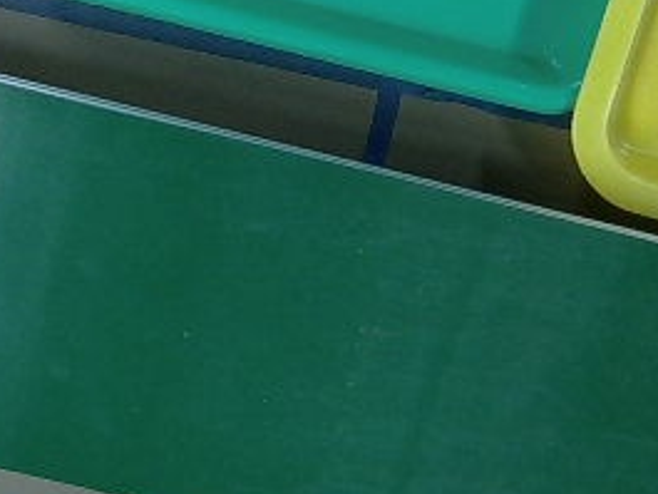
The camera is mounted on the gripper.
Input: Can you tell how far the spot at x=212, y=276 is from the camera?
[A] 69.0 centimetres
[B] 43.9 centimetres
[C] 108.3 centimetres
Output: B
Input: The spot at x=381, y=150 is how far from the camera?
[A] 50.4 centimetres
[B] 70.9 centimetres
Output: A
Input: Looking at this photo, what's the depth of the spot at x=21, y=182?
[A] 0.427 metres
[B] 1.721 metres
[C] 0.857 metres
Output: A
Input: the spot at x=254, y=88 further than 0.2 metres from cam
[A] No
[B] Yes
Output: B
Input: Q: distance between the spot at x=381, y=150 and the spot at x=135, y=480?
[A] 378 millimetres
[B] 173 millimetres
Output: B
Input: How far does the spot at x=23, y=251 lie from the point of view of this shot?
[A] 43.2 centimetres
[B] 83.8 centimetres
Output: A
